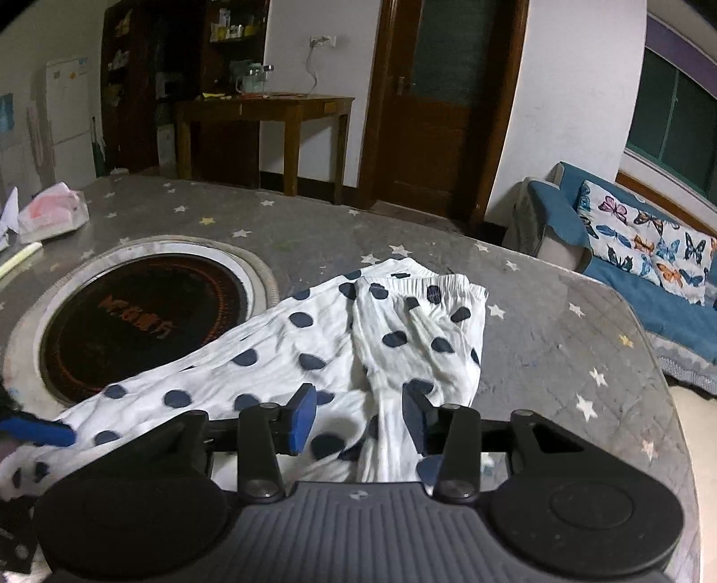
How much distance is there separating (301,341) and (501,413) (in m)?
0.165

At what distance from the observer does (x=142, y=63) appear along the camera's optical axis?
6.728 feet

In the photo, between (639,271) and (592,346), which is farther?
(639,271)

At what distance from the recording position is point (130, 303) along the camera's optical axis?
0.914ft

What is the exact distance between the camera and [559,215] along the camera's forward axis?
110.5 cm

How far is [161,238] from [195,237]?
0.170 feet

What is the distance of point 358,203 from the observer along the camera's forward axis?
85.02 inches

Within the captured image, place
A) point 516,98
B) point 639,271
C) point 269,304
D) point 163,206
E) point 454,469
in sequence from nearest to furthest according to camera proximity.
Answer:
1. point 454,469
2. point 269,304
3. point 163,206
4. point 639,271
5. point 516,98

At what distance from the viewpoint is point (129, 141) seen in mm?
2527

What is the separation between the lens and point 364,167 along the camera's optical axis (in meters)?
2.018

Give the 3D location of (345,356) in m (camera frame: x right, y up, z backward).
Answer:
(-0.009, -0.034, -0.242)

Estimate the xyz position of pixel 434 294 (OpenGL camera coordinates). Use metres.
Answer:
(0.073, 0.015, -0.308)

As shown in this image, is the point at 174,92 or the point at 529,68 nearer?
the point at 529,68

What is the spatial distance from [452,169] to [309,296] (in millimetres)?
2034

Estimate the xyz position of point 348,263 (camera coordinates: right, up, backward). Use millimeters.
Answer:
(-9, 52, -369)

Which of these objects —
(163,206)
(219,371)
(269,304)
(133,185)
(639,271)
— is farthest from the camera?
(639,271)

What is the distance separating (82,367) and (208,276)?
0.164 metres

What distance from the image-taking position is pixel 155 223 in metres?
0.408

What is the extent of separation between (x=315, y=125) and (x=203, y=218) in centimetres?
185.5

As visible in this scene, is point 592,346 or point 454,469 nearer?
point 454,469

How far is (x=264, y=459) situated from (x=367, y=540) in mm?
30

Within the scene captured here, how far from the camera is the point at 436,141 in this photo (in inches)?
75.80

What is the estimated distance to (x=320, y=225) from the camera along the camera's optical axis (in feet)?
1.425
